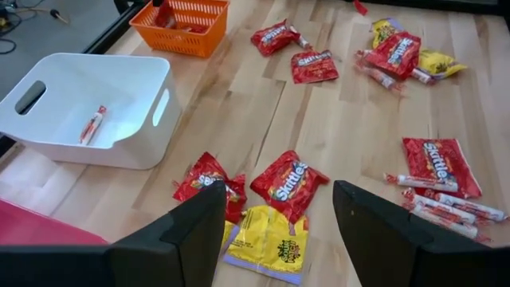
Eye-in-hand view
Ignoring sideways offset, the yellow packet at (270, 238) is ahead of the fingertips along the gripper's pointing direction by 13 cm.
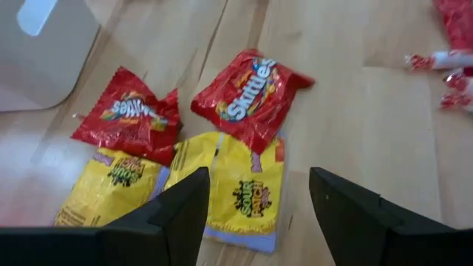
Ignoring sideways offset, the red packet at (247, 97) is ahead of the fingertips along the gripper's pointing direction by 8 cm.
